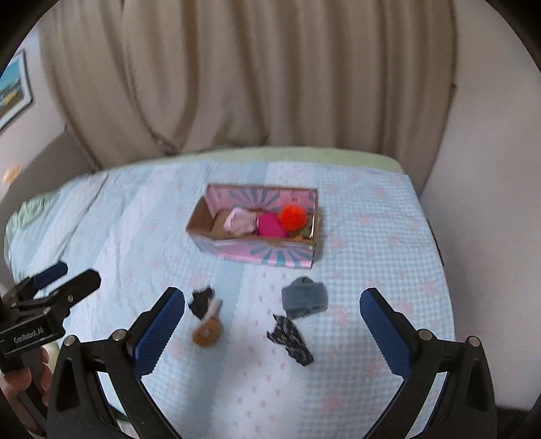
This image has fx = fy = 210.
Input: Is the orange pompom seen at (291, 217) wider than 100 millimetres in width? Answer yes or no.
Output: no
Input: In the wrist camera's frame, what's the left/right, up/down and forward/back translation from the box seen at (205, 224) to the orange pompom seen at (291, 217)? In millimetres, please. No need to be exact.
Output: right by 236 millimetres; up by 18 millimetres; back by 39 millimetres
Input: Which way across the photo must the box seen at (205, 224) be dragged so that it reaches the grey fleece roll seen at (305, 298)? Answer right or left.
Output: right
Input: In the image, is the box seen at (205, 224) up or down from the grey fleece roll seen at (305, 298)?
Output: up
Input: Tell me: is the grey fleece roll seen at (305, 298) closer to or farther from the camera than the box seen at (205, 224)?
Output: closer
